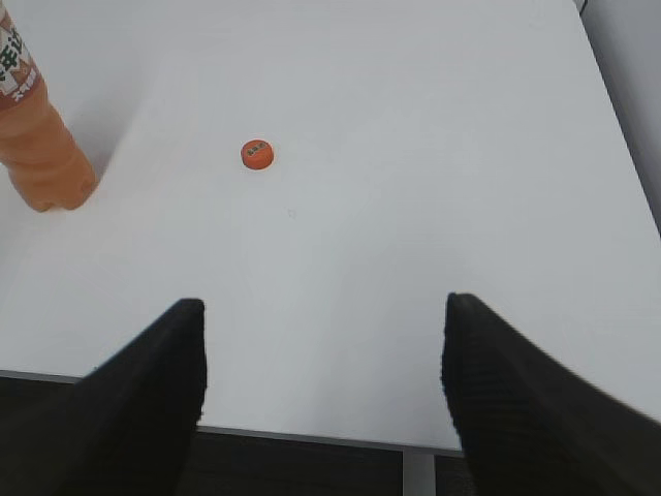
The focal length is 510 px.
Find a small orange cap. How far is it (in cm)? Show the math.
Pixel: (255, 152)
Opposite edges: (242, 155), (273, 155)
Size in the image = 273 - 242 = 31 px
Physical size ~ 2.8 cm
Depth = focal length * physical size / size in the image = 510 * 2.8 / 31 = 46.1 cm
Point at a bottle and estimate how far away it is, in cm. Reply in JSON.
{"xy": [52, 173], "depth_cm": 41.1}
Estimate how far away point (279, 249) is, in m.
0.418
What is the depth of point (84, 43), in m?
0.577
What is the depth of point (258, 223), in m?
0.434
